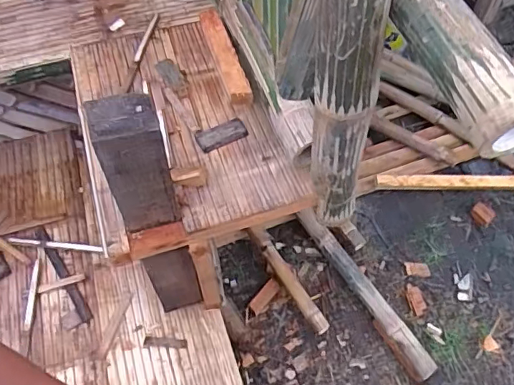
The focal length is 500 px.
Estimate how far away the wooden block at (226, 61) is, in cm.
127.7
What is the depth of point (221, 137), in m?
1.142
